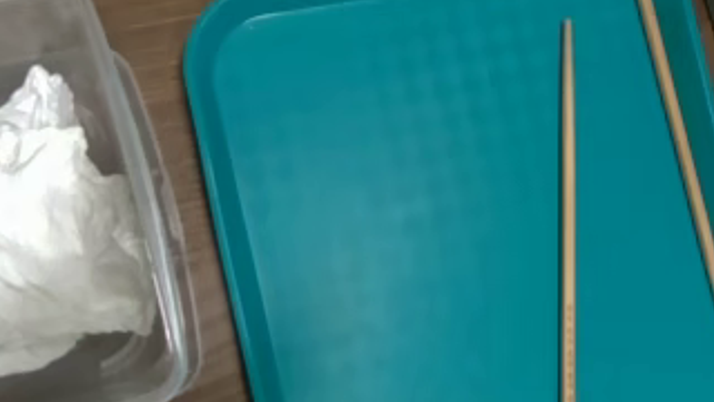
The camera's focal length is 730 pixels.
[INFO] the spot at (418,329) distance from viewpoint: 40 centimetres
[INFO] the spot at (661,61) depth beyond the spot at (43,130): 10 centimetres
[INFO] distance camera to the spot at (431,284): 41 centimetres
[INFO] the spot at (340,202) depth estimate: 41 centimetres
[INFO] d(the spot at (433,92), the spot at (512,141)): 5 centimetres
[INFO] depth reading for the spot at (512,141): 43 centimetres
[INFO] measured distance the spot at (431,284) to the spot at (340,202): 7 centimetres
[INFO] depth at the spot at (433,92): 43 centimetres
